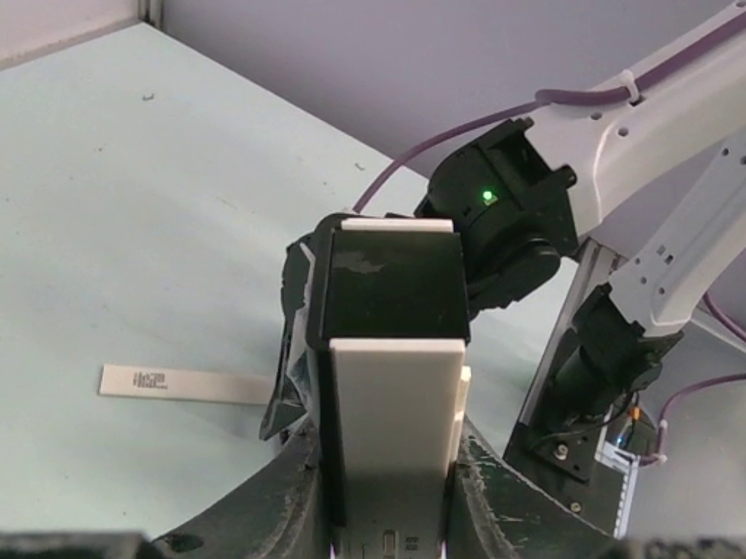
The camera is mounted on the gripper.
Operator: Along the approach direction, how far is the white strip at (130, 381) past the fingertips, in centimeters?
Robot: 22.7
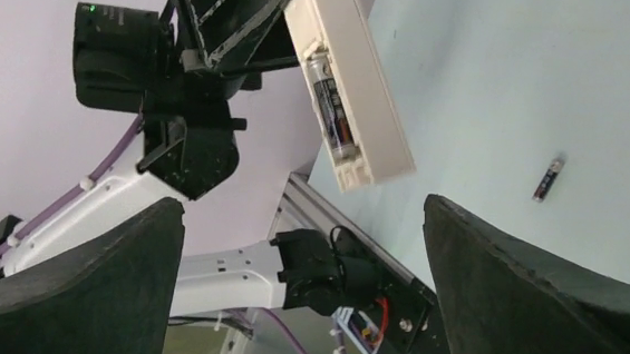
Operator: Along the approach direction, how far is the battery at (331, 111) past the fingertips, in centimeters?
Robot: 5.1
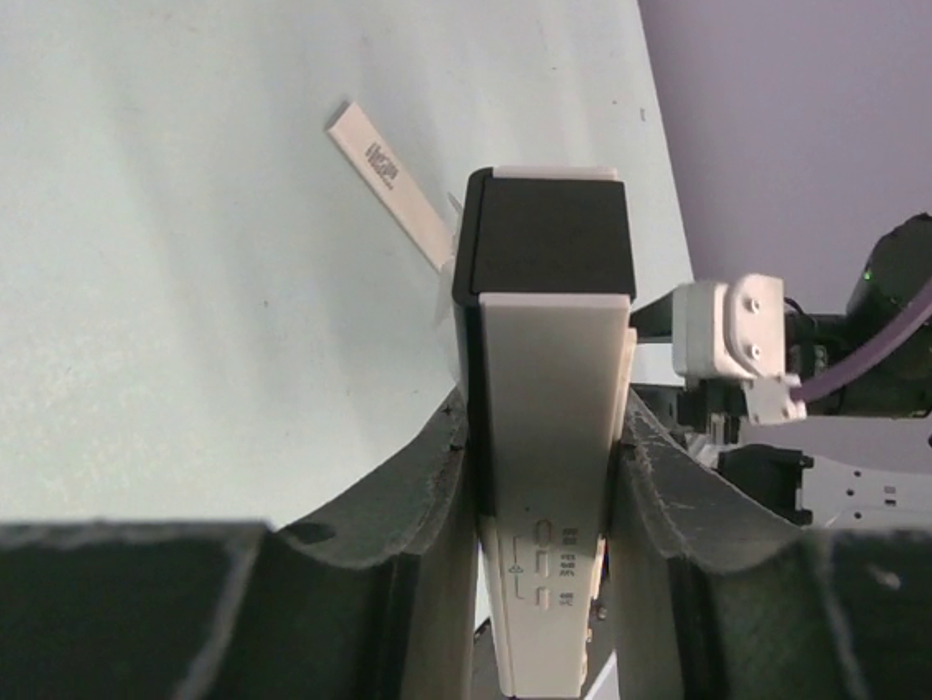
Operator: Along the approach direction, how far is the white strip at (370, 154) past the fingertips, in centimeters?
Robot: 25.1
